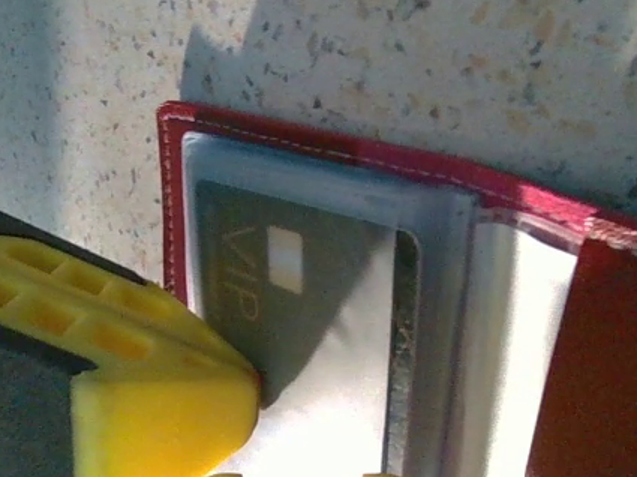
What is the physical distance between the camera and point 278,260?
10.4cm

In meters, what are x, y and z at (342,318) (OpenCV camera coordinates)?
(0.004, 0.013, 0.096)

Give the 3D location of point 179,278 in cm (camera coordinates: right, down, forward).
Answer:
(-3.5, 1.0, 14.6)

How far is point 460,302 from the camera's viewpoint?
8.9 cm

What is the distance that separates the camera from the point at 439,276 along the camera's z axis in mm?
86

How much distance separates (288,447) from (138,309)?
0.042 meters

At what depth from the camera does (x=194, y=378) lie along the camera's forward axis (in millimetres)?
100

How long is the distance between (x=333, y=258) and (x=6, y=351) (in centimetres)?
5.1

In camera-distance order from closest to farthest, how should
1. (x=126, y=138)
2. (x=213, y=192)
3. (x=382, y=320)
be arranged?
(x=382, y=320)
(x=213, y=192)
(x=126, y=138)

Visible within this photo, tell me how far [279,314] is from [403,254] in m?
0.032

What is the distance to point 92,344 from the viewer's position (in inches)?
3.77

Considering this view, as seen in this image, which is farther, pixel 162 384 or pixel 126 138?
pixel 126 138

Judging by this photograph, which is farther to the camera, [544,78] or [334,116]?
[334,116]

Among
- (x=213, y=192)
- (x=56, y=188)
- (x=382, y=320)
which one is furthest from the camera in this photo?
(x=56, y=188)

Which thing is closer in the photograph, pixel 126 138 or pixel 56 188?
pixel 126 138

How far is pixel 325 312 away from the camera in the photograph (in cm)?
9.9

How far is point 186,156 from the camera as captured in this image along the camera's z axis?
0.389ft

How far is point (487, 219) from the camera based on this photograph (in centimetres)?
8.4

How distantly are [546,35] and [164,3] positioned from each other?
88 millimetres

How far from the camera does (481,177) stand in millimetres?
83

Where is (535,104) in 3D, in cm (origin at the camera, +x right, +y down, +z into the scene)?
(2.8, -1.7, 7.7)

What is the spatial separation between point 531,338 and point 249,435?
2.33 inches

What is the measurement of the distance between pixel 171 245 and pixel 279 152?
0.177ft
